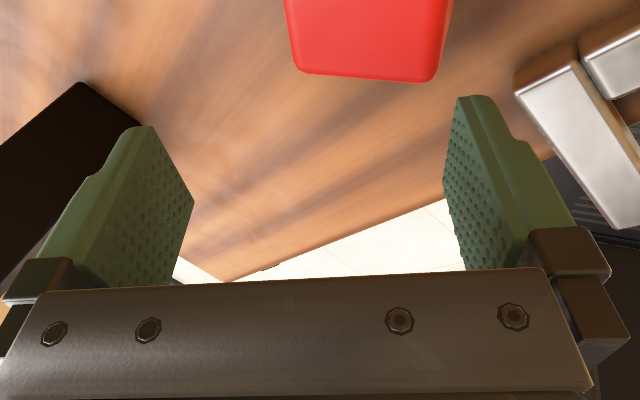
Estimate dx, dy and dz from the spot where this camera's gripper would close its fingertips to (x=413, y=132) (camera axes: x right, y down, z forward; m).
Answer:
(0.049, -0.017, 0.049)

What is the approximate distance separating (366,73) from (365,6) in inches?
0.77

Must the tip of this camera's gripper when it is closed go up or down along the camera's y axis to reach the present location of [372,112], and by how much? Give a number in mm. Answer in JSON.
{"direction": "up", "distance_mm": 26}

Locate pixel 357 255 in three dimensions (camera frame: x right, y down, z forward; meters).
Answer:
(0.171, 0.253, 1.720)

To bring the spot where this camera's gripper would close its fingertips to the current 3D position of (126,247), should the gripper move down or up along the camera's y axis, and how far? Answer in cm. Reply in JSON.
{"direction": "down", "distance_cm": 2.8}

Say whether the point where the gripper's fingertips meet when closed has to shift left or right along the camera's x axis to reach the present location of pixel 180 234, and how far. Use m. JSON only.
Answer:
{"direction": "left", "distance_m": 0.045}

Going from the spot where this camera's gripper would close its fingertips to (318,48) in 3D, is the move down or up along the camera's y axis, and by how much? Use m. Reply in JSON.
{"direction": "up", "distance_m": 0.029}

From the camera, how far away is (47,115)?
209 mm

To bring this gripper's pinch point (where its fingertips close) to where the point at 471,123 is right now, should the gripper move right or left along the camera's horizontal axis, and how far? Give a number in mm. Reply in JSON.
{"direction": "right", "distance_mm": 46}

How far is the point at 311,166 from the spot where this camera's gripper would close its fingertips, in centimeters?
9.2

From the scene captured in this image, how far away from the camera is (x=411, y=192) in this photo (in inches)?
8.34

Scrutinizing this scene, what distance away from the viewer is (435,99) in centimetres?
16.2

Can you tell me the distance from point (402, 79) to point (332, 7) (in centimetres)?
2.8

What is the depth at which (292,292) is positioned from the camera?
67 millimetres

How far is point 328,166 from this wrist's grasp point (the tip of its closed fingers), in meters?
0.087

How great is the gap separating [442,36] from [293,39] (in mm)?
42

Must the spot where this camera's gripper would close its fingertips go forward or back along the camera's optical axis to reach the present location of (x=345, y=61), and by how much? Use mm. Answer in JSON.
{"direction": "back", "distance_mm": 20}

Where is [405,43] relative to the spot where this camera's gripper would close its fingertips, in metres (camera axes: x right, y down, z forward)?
(0.027, -0.027, -0.030)

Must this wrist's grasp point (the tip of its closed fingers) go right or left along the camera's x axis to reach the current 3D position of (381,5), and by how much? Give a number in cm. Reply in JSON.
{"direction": "right", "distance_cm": 2.0}

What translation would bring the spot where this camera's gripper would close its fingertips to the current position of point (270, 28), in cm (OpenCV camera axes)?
(-1.7, -5.8, 3.1)
